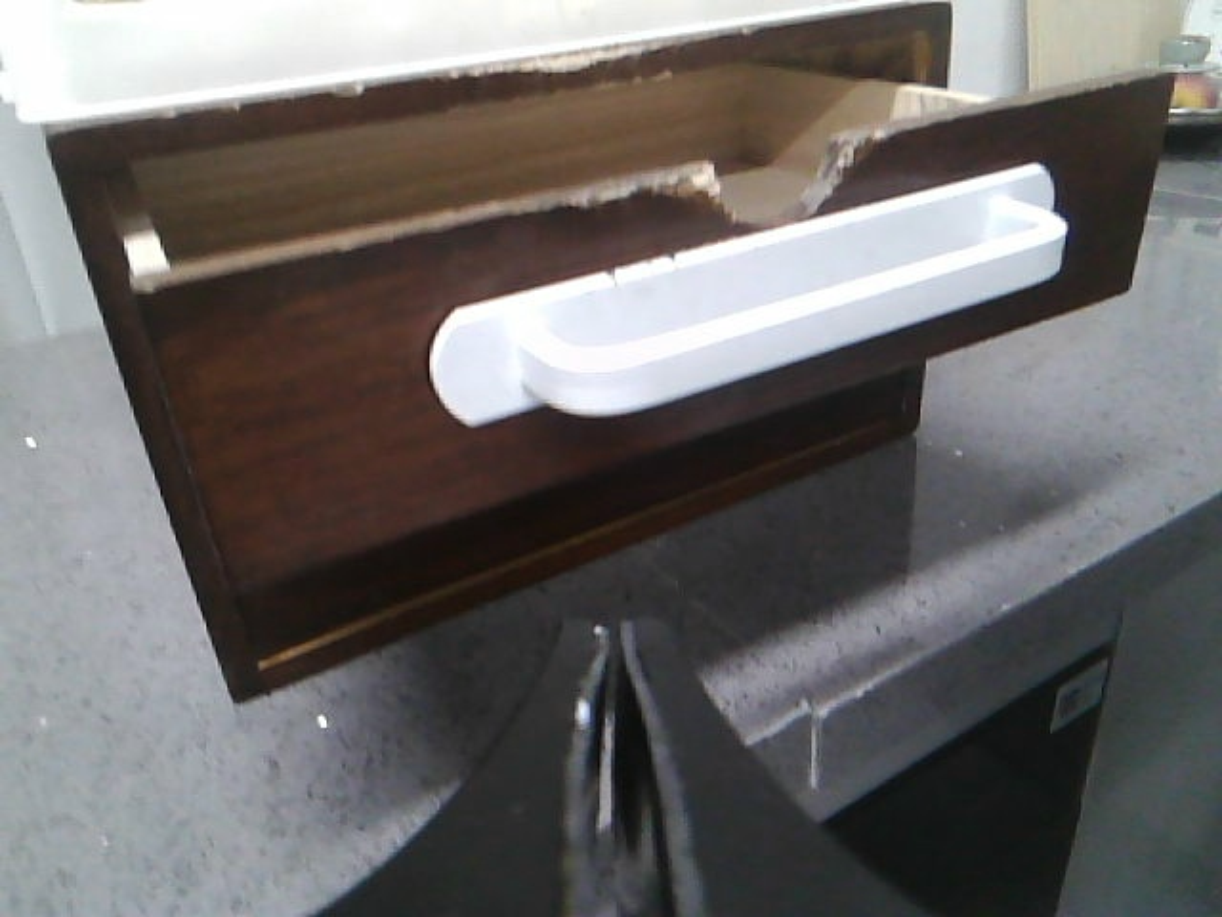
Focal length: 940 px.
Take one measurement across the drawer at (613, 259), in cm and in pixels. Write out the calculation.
True size ~ 35.2 cm
Endpoints: (140, 418), (1161, 77)
Size in the image = sqrt((1161 - 140)**2 + (418 - 77)**2) = 1076 px
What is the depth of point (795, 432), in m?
0.456
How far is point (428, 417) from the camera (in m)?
0.233
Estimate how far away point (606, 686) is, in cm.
9.7
